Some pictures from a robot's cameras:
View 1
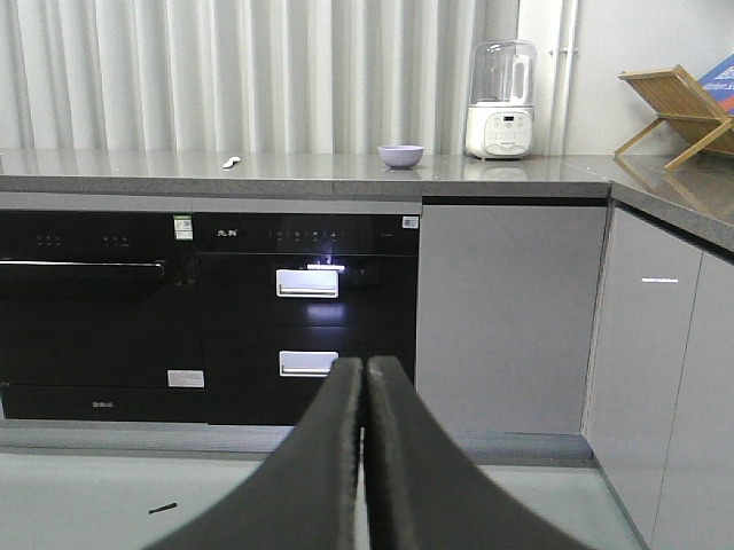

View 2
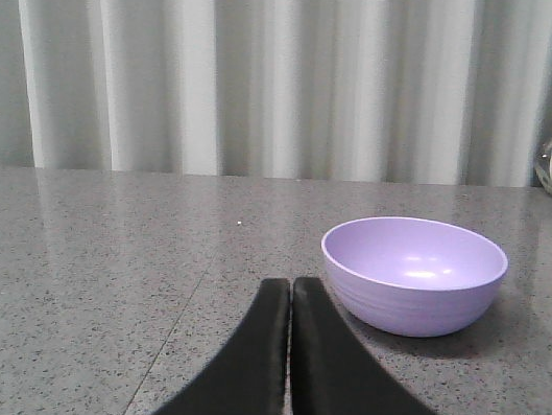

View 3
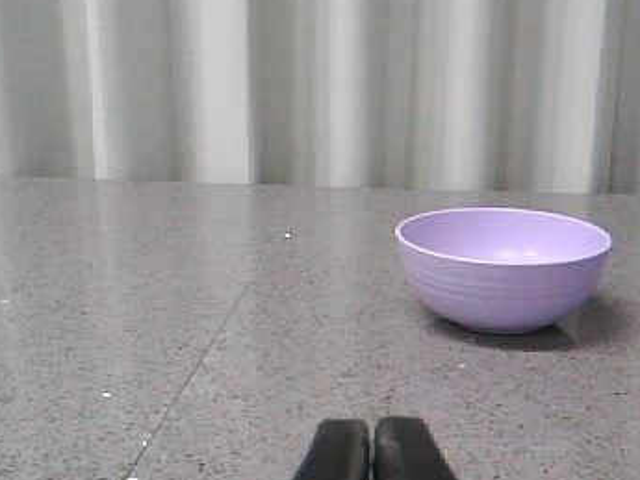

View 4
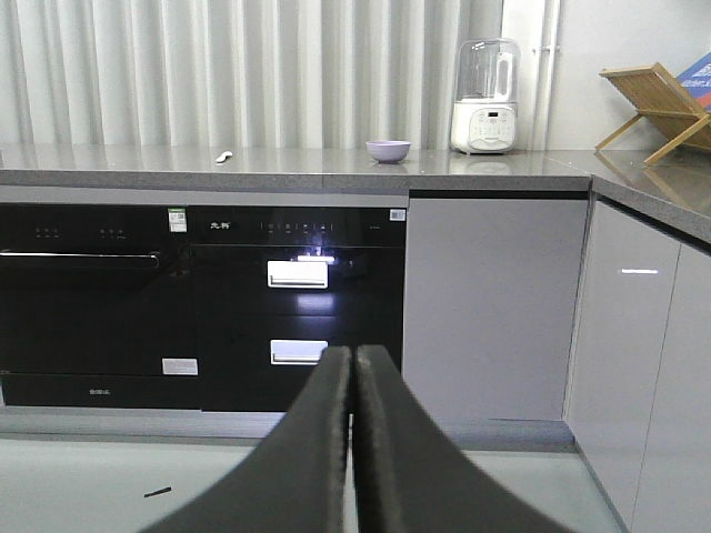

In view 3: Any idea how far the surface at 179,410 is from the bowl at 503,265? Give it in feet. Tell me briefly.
Looks like 0.6 feet.
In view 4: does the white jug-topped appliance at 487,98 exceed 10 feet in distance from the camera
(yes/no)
No
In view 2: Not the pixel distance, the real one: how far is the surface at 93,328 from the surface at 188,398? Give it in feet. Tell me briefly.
It's about 1.2 feet.
